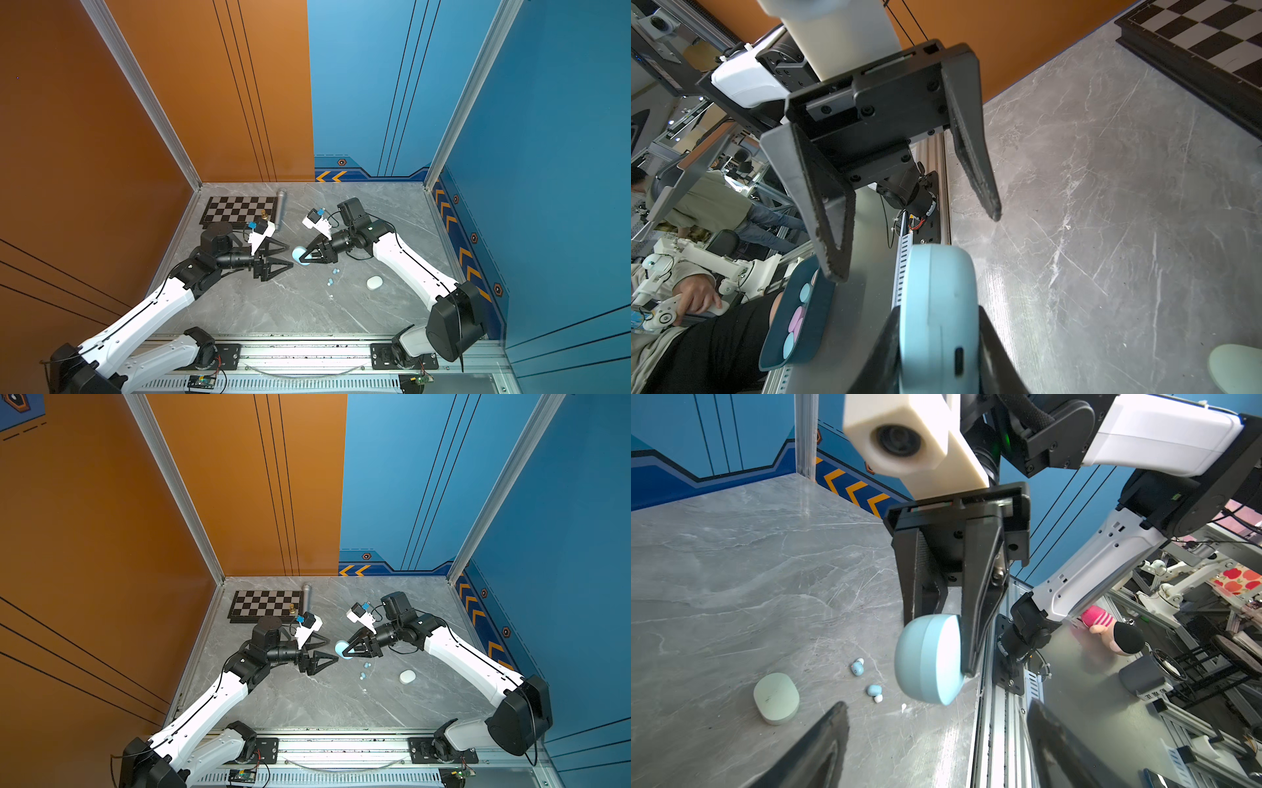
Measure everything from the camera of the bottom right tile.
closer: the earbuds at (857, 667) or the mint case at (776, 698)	mint case
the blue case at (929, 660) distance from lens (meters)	0.098
